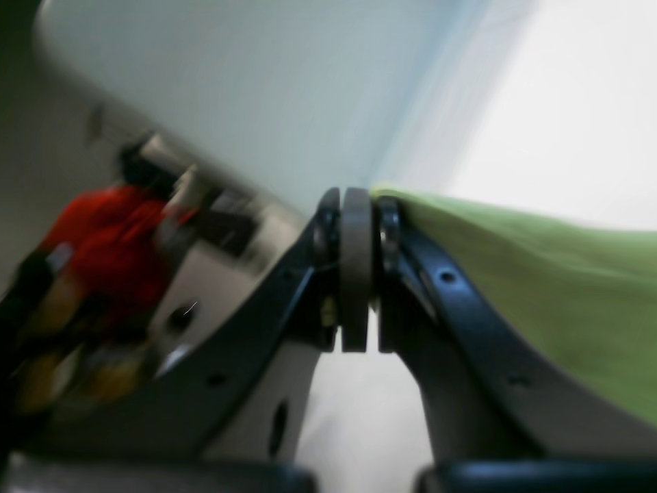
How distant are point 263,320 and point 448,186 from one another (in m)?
0.478

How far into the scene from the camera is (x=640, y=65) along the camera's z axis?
1.190 ft

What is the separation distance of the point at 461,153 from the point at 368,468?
0.415 m

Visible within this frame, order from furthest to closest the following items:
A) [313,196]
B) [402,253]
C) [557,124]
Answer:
1. [313,196]
2. [557,124]
3. [402,253]

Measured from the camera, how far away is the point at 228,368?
0.202 ft

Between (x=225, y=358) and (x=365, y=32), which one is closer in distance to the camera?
(x=225, y=358)

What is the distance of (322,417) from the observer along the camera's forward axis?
502 mm

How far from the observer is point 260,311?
74mm

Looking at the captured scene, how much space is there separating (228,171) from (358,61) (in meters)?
0.257

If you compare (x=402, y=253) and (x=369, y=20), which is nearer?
(x=402, y=253)

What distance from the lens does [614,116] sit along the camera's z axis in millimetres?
364

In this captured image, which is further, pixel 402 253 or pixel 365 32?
pixel 365 32

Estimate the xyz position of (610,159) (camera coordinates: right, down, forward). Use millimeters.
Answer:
(284, -88, 351)

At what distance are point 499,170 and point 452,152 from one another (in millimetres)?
95

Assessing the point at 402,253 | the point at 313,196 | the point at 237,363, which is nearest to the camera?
the point at 237,363

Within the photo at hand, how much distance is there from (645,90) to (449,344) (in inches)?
17.69

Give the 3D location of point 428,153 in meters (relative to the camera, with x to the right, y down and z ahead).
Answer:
(0.154, -0.144, 0.565)

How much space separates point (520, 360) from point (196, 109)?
1.673 ft

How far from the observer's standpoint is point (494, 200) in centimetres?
43.7

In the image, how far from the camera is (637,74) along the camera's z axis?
1.186 ft

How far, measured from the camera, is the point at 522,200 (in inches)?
16.06

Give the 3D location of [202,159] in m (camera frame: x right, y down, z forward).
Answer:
(-0.162, -0.113, 0.509)

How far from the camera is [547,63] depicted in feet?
1.506
